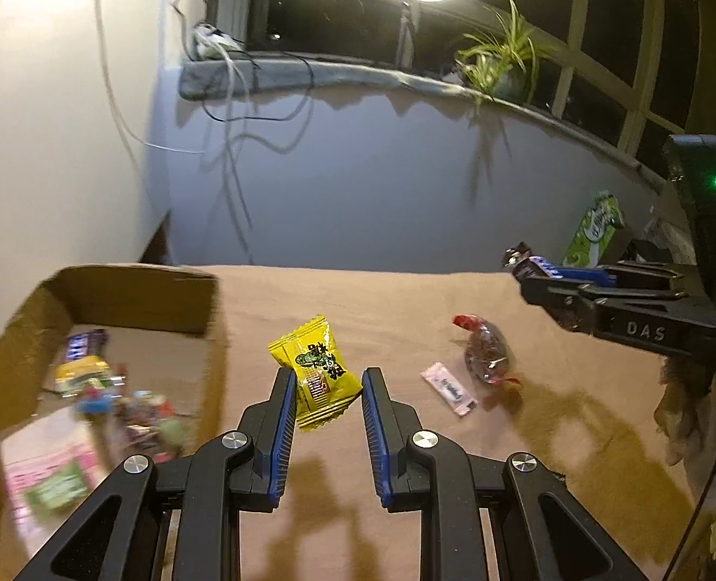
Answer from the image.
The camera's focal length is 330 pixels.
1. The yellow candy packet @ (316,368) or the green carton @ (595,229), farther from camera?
the green carton
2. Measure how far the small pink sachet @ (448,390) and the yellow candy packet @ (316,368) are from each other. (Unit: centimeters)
about 15.5 centimeters
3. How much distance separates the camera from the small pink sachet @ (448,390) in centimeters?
about 24.3 centimeters
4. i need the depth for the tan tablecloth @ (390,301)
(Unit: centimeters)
about 31.3 centimeters
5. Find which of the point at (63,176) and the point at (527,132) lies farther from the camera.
the point at (527,132)
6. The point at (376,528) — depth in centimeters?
about 15.7 centimeters
